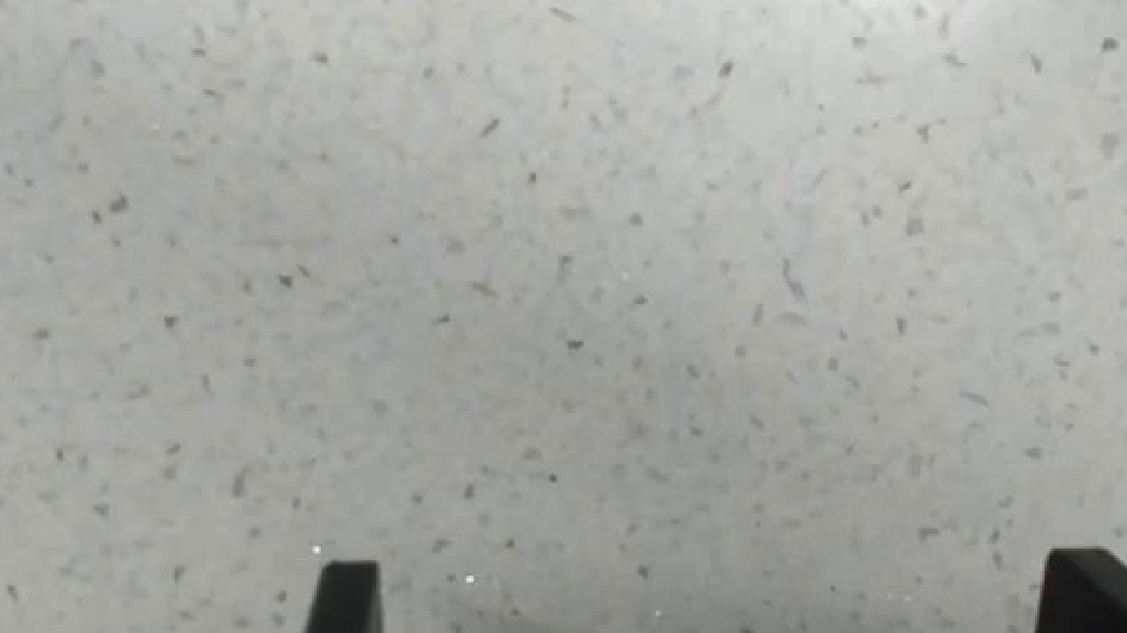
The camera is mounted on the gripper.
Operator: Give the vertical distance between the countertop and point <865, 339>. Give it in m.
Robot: Measured up from the countertop, point <865, 339> is at 0.000 metres.
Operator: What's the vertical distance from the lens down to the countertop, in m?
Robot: The camera is 0.213 metres above the countertop.
